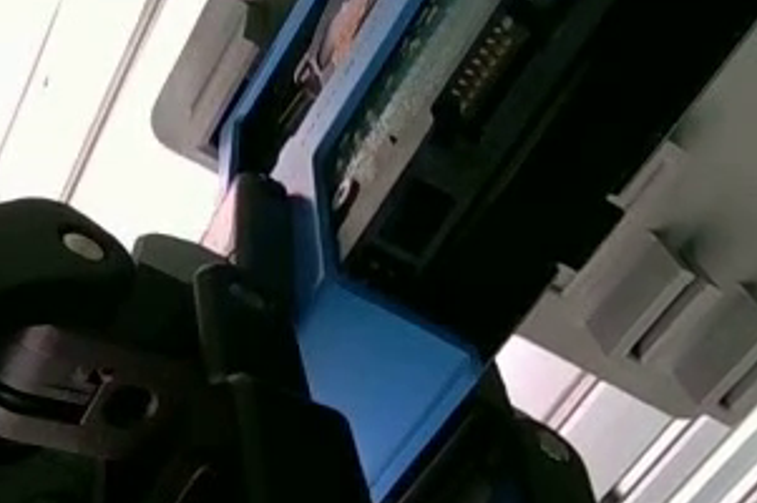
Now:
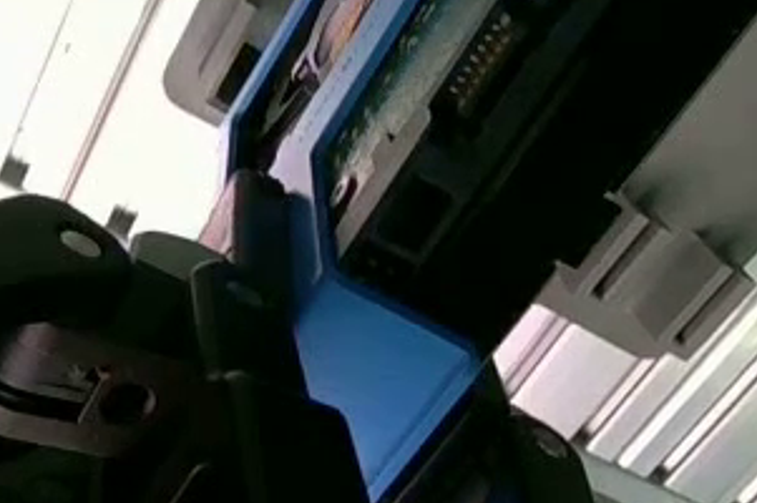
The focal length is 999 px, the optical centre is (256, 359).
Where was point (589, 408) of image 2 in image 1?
[620, 467]
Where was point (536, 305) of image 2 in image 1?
[564, 360]
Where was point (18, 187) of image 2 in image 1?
out of view
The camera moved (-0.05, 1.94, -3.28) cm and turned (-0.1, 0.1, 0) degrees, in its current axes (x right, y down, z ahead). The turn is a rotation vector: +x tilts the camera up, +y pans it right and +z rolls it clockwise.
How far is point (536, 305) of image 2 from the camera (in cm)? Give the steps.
Same point in image 1: (564, 360)
Lens distortion: small
With the camera's turn undone = (564, 360) rotated by (0.1, -0.1, 0) degrees = (562, 358)
Parallax in y = 358 - 305 = 53 px
Pixels from centre = 358 - 359 = -1 px
Depth = (focal length × move down - pixels from centre × move ahead) / parallax = (999 × 1.94 - (-1) × (-3.28)) / 53 = (1938.06 - 3.28) / 53 = 1934.78 / 53 = 36.5 cm
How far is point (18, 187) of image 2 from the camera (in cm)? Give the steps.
Same point in image 1: out of view, so can't triangulate
Estimated depth ≈ 34.4 cm
